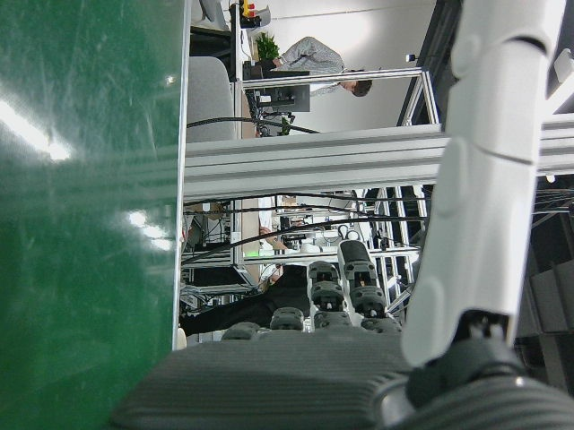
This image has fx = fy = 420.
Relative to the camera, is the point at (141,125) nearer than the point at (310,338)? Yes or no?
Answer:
No
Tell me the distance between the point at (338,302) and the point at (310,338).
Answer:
Around 13.3 centimeters
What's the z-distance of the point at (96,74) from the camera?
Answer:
Around 22.5 centimeters
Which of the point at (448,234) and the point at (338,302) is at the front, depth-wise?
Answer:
The point at (448,234)
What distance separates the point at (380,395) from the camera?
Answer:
Around 7.3 centimeters
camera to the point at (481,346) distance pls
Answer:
Around 6.2 centimeters
